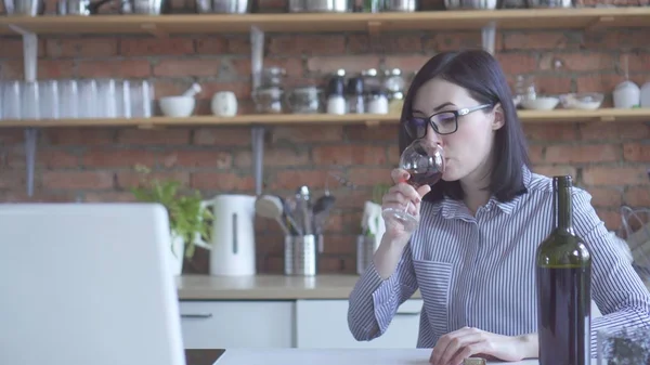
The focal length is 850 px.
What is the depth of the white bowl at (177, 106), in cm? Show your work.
Edges: (159, 105), (195, 105)
Actual size ≈ 13.2 cm
Size in pixels = 195 - 159 = 36 px
Distance from the camera = focal length × actual size / size in pixels = 850 × 13.2 / 36 = 311.7 cm
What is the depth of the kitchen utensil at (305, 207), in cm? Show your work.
Edges: (300, 186), (307, 234)
Actual size ≈ 17.5 cm
Size in pixels = √((307 - 300)² + (234 - 186)²) = 49 px
Distance from the camera = focal length × actual size / size in pixels = 850 × 17.5 / 49 = 303.6 cm
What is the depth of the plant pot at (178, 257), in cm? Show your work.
Edges: (178, 235), (176, 275)
Actual size ≈ 14.4 cm
Size in pixels = √((178 - 176)² + (275 - 235)²) = 40 px
Distance from the camera = focal length × actual size / size in pixels = 850 × 14.4 / 40 = 306.0 cm
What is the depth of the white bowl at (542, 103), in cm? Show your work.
Edges: (520, 103), (558, 103)
Actual size ≈ 13.5 cm
Size in pixels = 558 - 520 = 38 px
Distance from the camera = focal length × actual size / size in pixels = 850 × 13.5 / 38 = 302.0 cm
